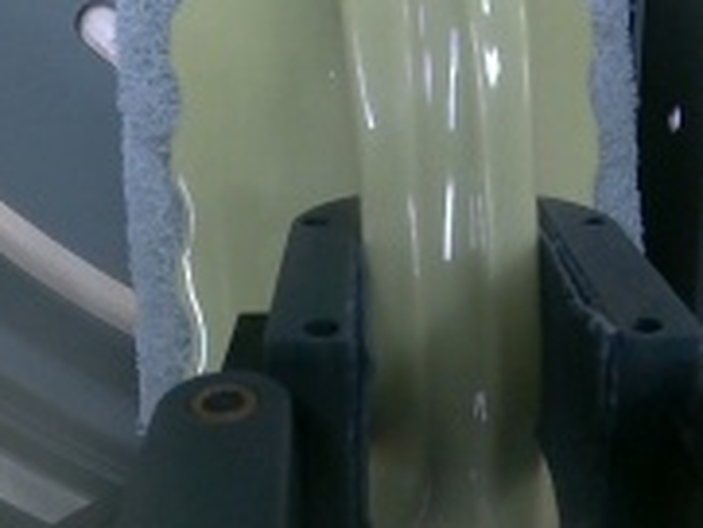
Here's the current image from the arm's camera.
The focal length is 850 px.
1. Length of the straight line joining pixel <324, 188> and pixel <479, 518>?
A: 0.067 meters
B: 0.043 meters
B
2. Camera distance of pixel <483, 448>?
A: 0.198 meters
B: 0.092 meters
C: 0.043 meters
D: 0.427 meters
B
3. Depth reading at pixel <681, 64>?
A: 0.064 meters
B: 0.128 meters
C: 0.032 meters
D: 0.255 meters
B
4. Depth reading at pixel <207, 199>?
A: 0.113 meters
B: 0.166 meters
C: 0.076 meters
A
